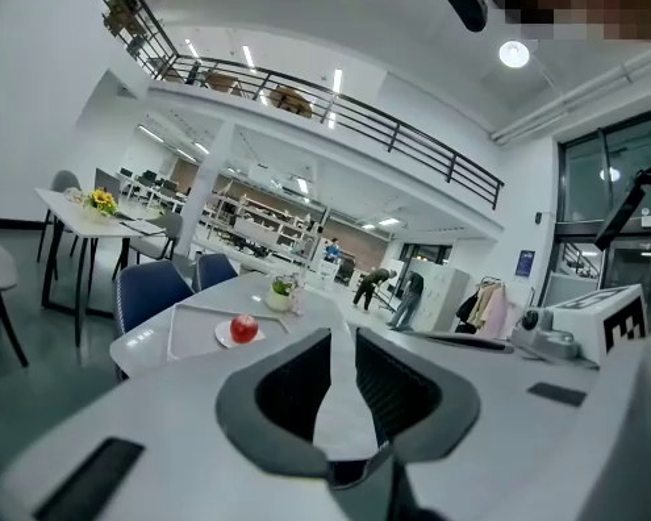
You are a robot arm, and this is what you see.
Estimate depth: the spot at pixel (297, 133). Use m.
2.75 m
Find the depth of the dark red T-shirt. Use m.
not in view
